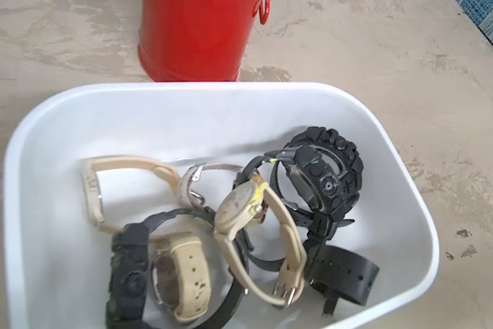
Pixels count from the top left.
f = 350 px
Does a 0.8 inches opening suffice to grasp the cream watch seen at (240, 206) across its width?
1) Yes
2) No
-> 2
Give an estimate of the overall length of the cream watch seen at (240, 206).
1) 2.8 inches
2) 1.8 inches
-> 1
